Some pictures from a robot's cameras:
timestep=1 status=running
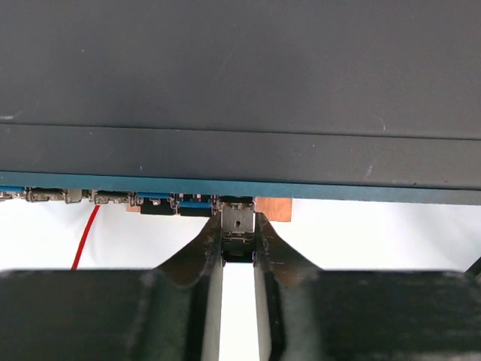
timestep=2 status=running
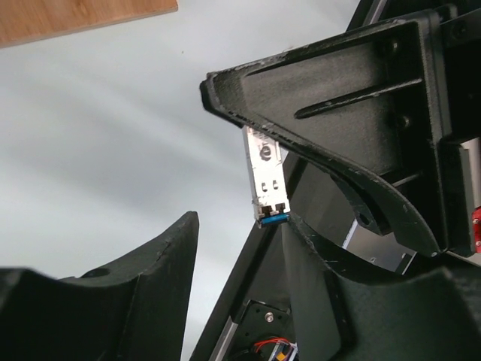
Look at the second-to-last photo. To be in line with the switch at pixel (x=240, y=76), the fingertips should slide 0.1 cm to the right.
